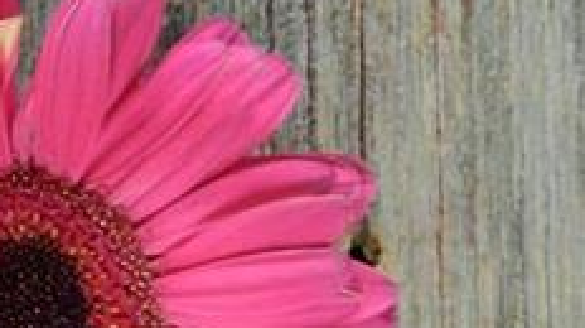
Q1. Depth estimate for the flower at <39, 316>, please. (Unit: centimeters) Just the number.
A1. 36.3

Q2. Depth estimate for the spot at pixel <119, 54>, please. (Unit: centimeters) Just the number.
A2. 34.3

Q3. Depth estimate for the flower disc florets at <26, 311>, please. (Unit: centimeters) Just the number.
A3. 36.2

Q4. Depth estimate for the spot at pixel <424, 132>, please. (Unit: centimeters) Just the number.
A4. 42.7

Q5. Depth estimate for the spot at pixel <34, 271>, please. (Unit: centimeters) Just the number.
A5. 36.3

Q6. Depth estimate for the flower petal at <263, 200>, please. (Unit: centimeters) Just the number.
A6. 35.4

